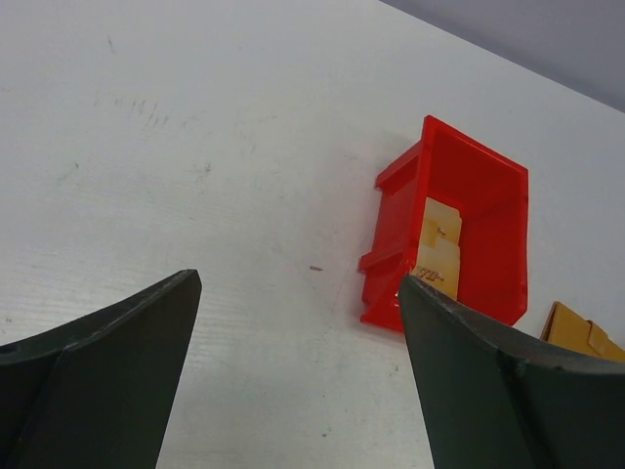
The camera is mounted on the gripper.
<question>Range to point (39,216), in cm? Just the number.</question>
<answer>26.4</answer>
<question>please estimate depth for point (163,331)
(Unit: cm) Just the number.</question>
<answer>11.6</answer>
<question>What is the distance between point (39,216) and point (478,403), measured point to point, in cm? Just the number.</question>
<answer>29.5</answer>
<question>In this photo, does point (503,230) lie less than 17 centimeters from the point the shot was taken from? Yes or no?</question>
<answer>No.</answer>
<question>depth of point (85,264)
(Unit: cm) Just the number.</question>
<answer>26.7</answer>
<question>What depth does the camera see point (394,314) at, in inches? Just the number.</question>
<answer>11.9</answer>
